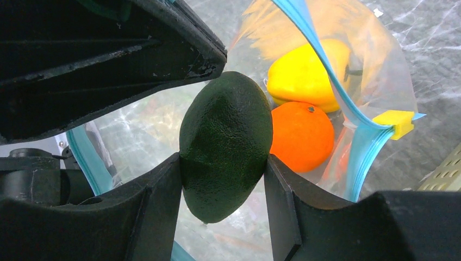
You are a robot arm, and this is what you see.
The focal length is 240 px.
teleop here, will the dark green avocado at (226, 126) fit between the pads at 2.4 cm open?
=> no
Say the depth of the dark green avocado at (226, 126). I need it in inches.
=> 4.8
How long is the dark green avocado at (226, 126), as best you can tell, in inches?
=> 3.3
